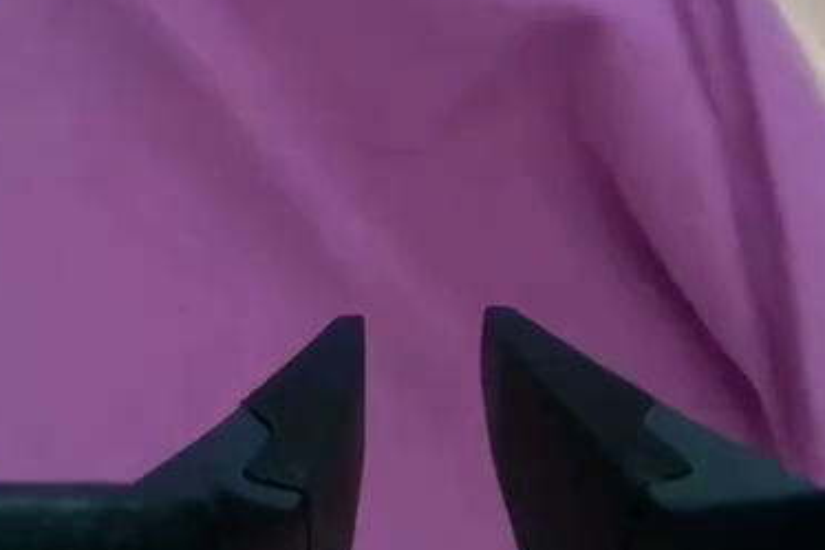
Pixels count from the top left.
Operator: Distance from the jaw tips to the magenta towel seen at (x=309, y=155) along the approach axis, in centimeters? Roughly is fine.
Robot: 8cm.
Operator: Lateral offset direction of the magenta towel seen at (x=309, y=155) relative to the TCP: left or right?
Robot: Left.
